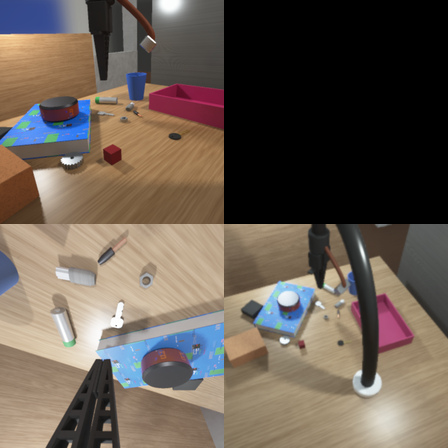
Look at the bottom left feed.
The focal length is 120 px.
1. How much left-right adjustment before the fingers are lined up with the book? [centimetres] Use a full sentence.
Compared with the fingertips, the book sits off to the side by 11 centimeters right.
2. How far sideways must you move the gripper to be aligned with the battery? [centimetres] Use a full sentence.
Measured left/right from the fingertips, the battery sits 8 centimeters left.
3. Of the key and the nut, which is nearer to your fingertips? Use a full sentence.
Relative to the fingertips, the closer of the key and the nut is the key.
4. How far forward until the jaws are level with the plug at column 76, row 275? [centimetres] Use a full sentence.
Ignoring sideways offset, the plug at column 76, row 275 is ahead of the fingertips along the gripper's axis by 8 centimeters.
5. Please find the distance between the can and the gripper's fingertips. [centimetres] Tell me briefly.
Straight-line range from the fingertips to the can: 10 centimeters.
